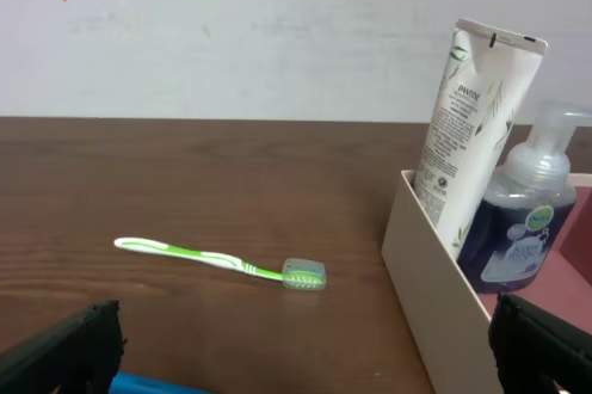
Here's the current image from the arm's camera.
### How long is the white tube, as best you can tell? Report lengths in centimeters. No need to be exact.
13 cm

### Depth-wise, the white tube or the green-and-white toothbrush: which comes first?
the white tube

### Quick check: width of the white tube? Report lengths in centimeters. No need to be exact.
5 cm

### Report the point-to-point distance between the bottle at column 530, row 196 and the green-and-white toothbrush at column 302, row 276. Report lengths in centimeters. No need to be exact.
18 cm

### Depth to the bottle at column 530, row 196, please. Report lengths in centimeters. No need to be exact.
28 cm

